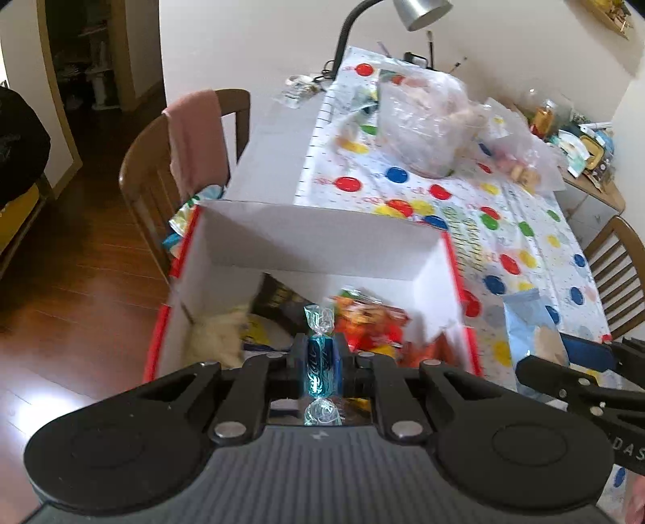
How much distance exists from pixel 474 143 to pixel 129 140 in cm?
213.5

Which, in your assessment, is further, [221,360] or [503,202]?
[503,202]

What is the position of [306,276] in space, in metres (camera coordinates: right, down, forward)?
(-0.016, 0.010, 0.383)

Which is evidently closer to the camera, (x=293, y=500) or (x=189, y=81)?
(x=293, y=500)

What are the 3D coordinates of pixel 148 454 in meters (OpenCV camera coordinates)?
(-0.034, 0.037, 0.045)

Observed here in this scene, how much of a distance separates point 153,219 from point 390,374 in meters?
0.644

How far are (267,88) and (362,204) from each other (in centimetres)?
68.9

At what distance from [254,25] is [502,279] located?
96.3 centimetres

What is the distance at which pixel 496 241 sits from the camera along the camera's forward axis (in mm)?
482

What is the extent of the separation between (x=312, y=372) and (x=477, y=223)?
1.626 ft

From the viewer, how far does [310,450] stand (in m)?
0.053

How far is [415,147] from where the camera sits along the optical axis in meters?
0.510

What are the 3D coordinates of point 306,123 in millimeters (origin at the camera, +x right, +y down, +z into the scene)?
(-29, -320, 613)

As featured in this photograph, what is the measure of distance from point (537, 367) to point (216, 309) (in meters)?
0.323

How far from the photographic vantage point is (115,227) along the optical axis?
1.278 m

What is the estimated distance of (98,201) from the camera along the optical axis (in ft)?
4.461

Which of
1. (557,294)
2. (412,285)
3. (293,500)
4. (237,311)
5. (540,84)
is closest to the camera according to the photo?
(293,500)

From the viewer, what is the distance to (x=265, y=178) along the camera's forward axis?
0.490 metres

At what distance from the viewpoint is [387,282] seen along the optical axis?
1.294 ft

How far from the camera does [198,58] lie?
0.788 m

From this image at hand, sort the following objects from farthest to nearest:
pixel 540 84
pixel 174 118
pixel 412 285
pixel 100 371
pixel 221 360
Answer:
1. pixel 100 371
2. pixel 540 84
3. pixel 174 118
4. pixel 412 285
5. pixel 221 360

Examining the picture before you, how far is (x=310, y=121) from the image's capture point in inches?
24.52

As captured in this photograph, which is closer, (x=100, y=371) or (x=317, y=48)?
(x=317, y=48)
